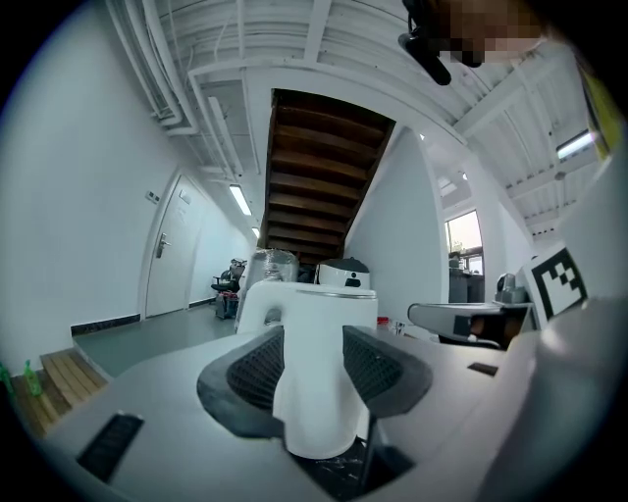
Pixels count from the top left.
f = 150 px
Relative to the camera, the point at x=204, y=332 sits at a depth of 159 cm.
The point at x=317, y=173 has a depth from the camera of 171 cm.
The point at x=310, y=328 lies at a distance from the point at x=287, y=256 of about 134 cm.
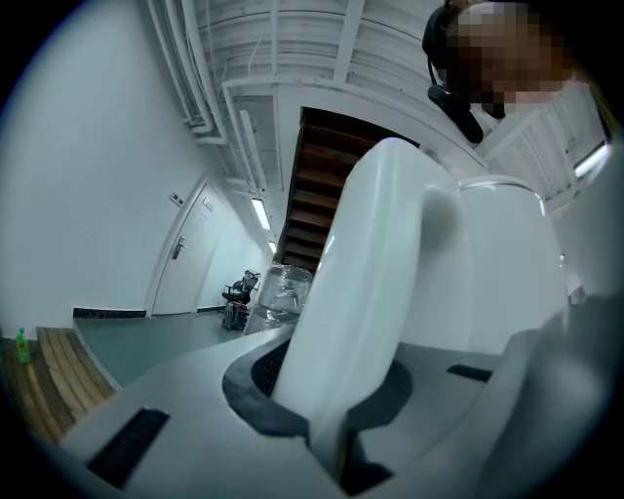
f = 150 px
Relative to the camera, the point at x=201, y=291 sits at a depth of 237 cm.
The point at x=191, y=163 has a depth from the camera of 147 cm.
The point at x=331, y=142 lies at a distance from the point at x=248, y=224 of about 312 cm.
